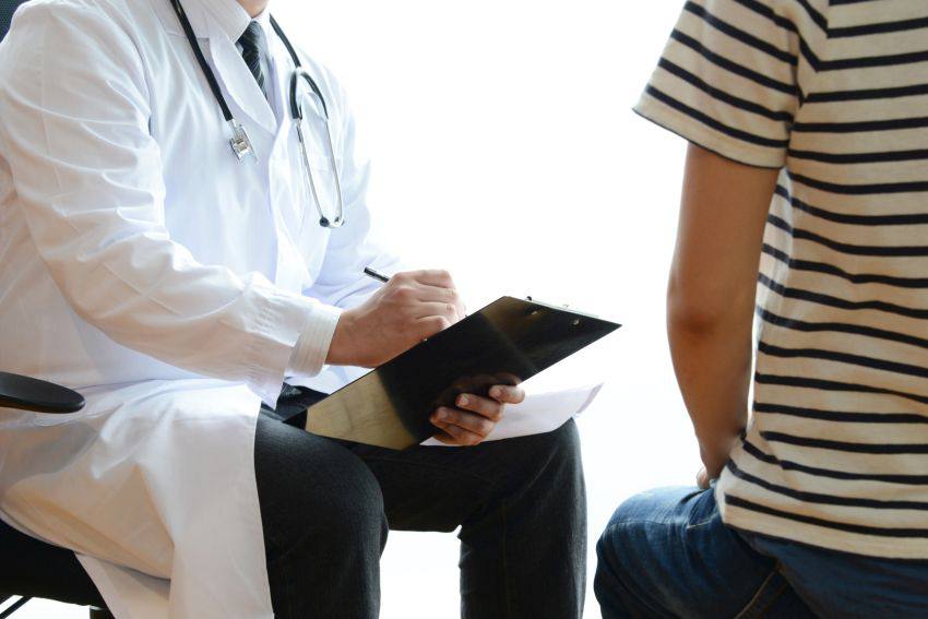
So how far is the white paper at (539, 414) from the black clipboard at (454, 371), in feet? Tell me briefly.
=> It's about 0.7 ft.
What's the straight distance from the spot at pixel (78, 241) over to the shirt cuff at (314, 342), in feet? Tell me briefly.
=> About 0.8 ft, straight-line.
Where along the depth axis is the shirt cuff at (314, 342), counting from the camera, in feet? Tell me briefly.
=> Estimated at 5.0 ft.
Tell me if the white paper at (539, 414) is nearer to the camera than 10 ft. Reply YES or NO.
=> YES
